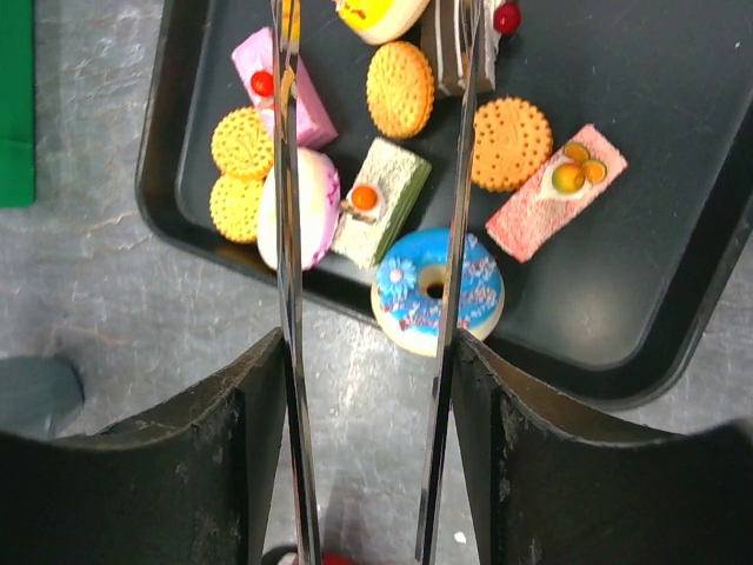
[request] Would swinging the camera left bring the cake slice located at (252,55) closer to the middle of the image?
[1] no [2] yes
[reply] 2
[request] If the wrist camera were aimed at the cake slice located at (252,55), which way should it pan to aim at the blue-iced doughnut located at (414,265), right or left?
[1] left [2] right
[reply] 2
